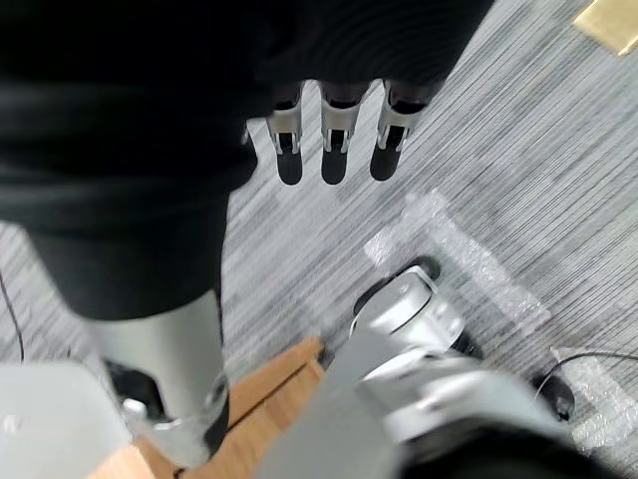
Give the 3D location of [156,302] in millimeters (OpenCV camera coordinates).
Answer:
(-32, 11, 62)

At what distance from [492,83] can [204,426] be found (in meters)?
0.748

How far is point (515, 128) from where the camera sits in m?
0.580

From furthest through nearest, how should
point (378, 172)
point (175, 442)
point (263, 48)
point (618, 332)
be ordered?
point (618, 332)
point (378, 172)
point (175, 442)
point (263, 48)

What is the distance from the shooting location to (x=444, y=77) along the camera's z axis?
0.078m

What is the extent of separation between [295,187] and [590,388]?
0.687 metres

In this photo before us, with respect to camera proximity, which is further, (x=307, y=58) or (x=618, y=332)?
(x=618, y=332)

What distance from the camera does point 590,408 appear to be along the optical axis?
523mm

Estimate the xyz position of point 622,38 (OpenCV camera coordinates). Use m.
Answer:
(0.574, -0.392, 0.528)

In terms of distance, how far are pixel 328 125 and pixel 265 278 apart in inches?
23.42

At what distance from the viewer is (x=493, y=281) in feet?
1.892

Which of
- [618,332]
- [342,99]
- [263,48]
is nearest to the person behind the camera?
[263,48]

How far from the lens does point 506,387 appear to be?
14.6cm

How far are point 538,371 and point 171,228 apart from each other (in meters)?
0.701

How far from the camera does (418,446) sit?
13.3 cm

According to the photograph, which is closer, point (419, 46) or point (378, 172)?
point (419, 46)

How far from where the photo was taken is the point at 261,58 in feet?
0.176

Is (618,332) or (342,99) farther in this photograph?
(618,332)

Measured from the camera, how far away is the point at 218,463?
0.290m

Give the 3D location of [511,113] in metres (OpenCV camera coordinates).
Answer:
(0.390, -0.268, 0.583)

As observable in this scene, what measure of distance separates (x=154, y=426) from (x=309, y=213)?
62.9 cm

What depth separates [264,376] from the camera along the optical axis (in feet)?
1.413

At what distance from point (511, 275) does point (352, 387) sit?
51.4 cm
